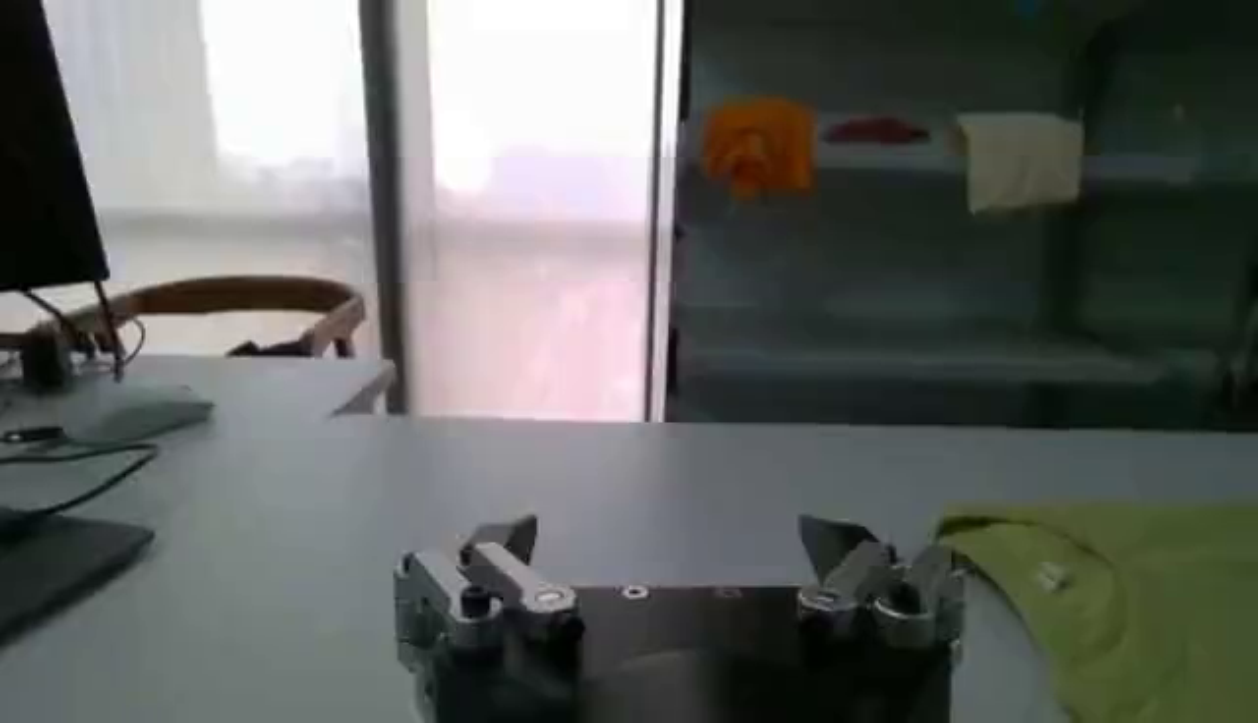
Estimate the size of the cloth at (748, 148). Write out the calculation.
Real size ~ 17.8 cm
Opposite edges: (704, 148), (812, 148)
Size in pixels = 812 - 704 = 108 px
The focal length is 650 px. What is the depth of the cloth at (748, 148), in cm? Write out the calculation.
Depth = focal length * real size / size in pixels = 650 * 17.8 / 108 = 107.1 cm
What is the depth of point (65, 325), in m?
0.774
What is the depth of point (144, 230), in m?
1.718
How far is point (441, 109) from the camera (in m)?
1.624
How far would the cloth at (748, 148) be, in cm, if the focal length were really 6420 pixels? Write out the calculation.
Depth = focal length * real size / size in pixels = 6420 * 17.8 / 108 = 1058.1 cm
